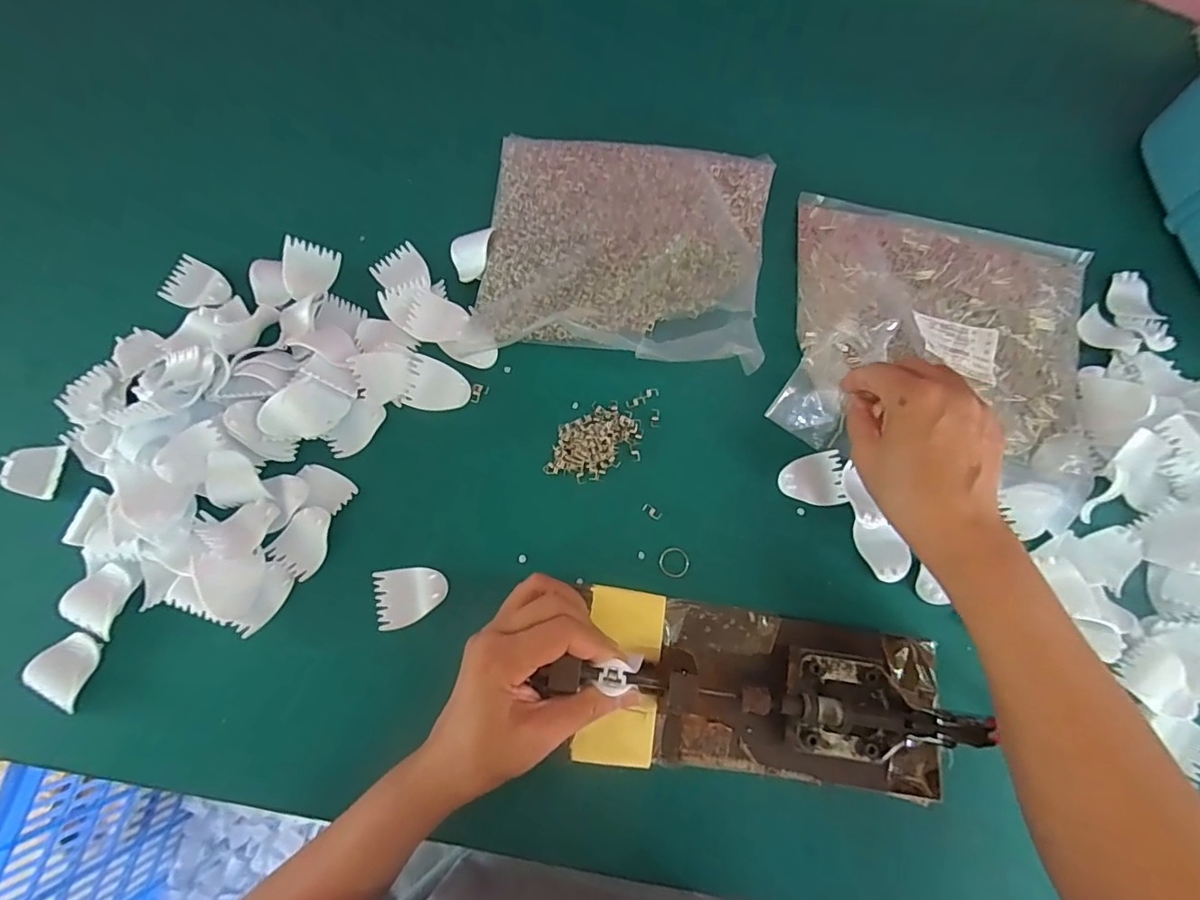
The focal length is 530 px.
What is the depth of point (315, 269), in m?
0.411
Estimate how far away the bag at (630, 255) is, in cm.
42.7
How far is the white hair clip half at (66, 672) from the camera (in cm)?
34.1
